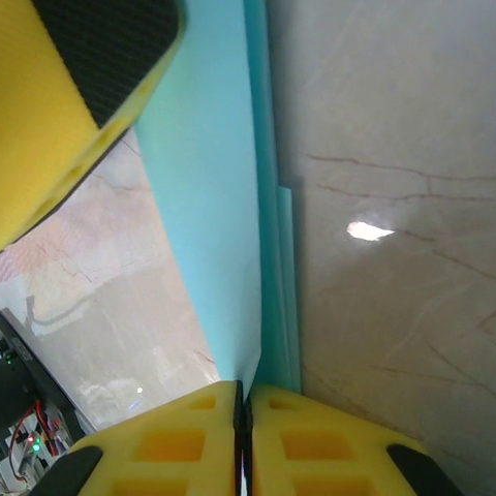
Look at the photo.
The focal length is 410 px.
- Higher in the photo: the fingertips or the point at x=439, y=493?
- the fingertips
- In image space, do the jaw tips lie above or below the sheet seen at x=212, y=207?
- below
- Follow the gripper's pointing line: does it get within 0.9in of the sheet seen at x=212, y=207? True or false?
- false
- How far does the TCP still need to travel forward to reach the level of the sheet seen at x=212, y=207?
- 0.7cm
